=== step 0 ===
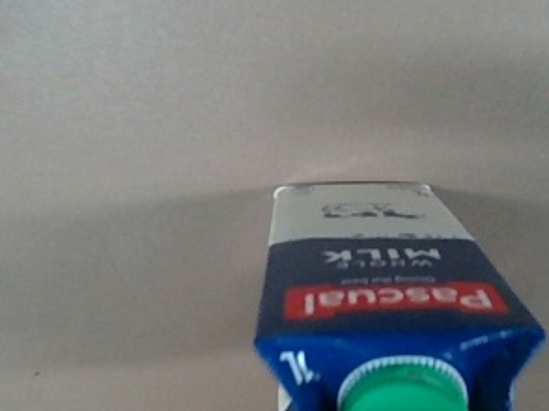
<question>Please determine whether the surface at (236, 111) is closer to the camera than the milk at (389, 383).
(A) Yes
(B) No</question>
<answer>B</answer>
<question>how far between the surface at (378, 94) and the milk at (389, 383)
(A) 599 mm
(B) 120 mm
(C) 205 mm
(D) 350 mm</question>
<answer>C</answer>
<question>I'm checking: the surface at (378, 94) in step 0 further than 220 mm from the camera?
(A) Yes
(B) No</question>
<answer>A</answer>
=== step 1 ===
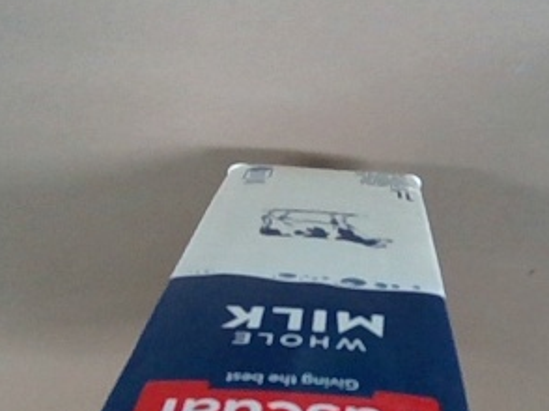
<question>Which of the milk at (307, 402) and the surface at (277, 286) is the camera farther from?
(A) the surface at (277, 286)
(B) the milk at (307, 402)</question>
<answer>A</answer>
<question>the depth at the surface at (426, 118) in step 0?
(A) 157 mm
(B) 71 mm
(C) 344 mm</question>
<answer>C</answer>
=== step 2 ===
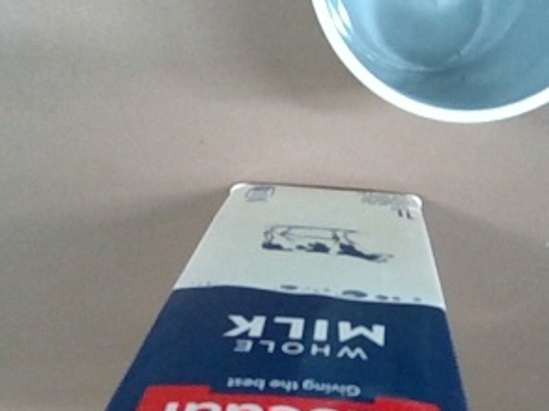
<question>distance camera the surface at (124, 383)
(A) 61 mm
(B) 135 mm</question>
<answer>B</answer>
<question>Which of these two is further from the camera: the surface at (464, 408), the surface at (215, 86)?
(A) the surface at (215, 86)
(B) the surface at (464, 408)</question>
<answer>A</answer>
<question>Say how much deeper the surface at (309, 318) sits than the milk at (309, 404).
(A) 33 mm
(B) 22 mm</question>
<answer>A</answer>
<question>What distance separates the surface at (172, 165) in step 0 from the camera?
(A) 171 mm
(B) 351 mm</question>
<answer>B</answer>
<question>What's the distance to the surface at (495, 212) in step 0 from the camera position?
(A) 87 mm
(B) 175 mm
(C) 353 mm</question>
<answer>C</answer>
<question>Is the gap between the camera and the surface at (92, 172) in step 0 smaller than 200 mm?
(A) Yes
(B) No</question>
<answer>B</answer>
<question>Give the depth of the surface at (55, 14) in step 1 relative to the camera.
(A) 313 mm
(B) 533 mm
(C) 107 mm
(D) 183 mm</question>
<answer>A</answer>
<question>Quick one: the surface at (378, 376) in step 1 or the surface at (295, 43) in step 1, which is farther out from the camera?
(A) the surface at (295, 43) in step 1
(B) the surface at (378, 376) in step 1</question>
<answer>A</answer>
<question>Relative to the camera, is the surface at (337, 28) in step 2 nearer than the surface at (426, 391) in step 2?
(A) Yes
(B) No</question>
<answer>B</answer>
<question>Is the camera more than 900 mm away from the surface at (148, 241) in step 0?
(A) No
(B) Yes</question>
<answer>A</answer>
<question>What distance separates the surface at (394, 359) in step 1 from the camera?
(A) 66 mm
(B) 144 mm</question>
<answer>B</answer>
